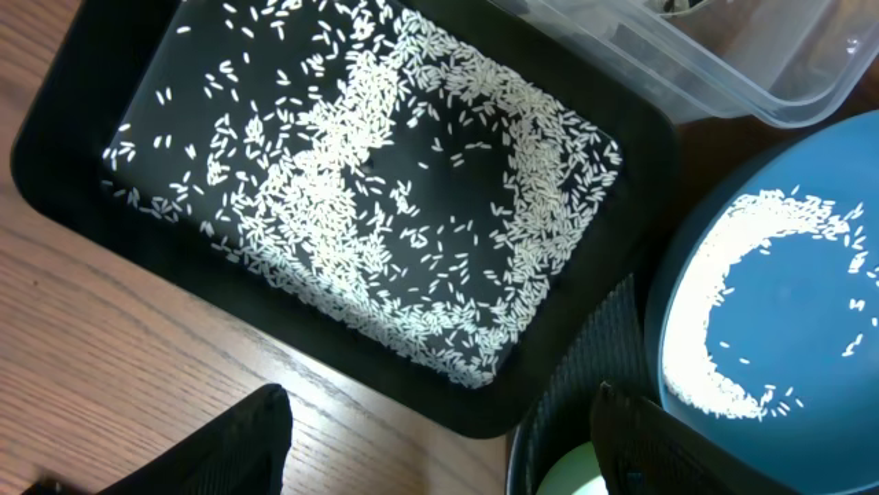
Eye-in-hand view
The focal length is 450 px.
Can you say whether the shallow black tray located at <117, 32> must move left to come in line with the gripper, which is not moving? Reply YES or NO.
NO
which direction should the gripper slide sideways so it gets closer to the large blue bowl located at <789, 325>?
right
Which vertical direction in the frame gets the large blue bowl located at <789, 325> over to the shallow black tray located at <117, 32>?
up
